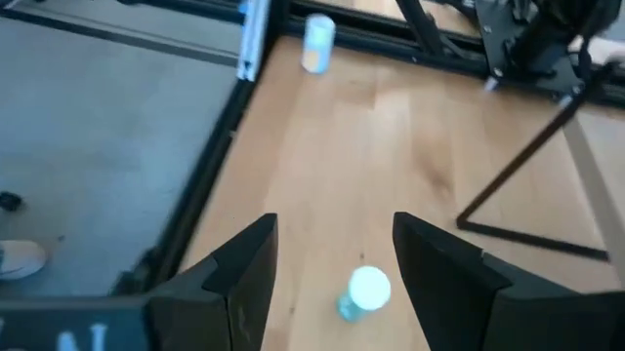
[INFO] width across the white cap @ (369, 284) (millimetres): 27
[INFO] the bottle @ (319, 23) z distance from camera (millimetres): 363
